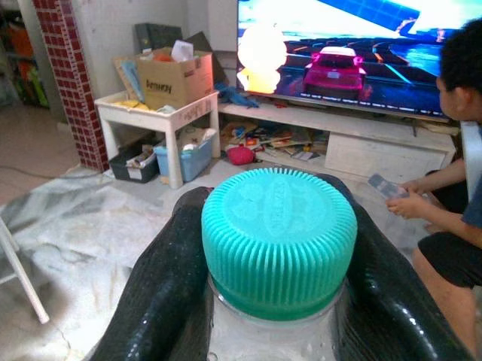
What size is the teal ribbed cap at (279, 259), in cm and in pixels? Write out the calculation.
Physical size ≈ 3.5 cm
Opposite edges: (279, 168), (279, 320)
Size in the image = 320 - 168 = 152 px
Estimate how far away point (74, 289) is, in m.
1.032
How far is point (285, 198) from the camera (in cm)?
6.8
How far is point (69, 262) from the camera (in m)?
1.133
